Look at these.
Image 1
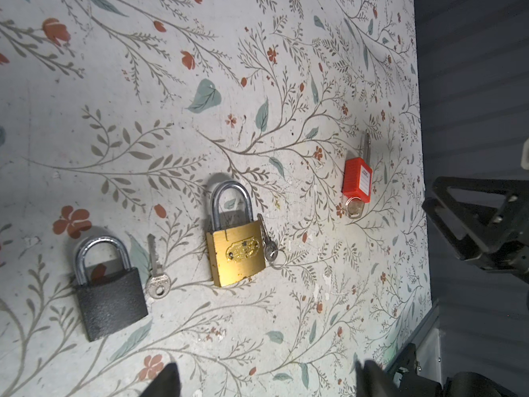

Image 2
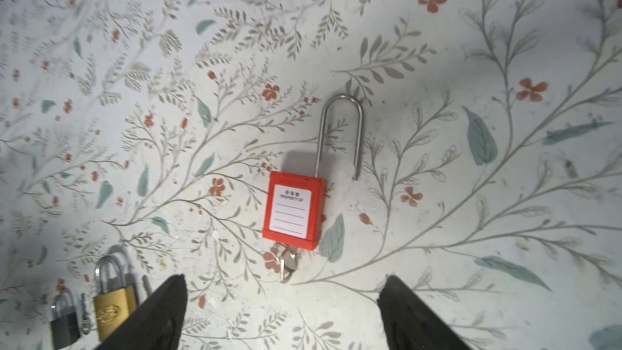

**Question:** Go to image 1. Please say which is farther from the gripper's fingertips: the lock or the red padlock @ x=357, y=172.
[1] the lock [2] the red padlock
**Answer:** [2]

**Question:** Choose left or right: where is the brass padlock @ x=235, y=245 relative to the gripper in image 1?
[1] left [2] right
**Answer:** [1]

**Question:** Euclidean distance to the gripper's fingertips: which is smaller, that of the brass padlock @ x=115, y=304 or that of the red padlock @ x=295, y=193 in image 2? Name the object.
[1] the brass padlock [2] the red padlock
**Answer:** [2]

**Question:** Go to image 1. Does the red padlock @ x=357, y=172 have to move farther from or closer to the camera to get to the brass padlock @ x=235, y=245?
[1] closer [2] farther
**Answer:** [1]

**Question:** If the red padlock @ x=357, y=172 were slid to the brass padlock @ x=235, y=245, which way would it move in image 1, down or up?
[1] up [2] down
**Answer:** [2]

